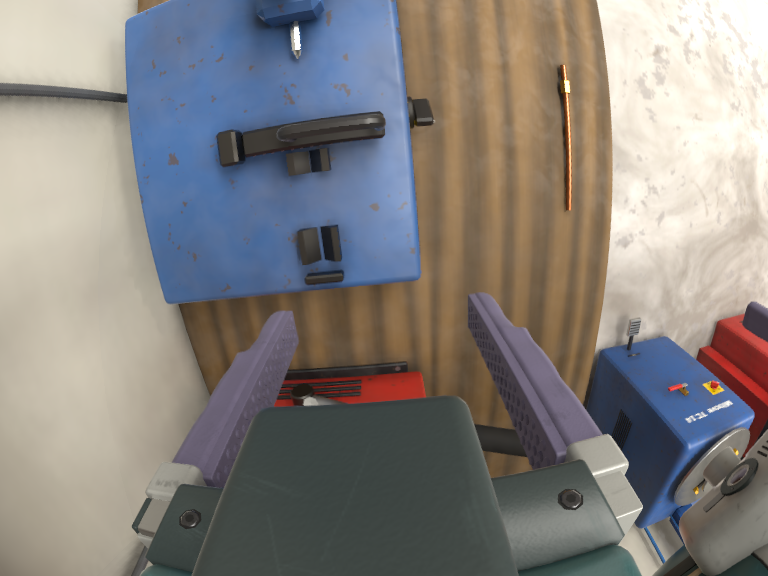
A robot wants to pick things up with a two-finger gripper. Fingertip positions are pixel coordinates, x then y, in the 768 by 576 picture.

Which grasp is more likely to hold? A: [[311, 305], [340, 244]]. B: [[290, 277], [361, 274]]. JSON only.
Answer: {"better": "B", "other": "blocked"}

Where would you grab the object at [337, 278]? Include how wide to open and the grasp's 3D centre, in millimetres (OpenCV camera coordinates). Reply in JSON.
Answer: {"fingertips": [[323, 260], [327, 289]], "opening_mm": 31, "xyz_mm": [-61, -13, 372]}

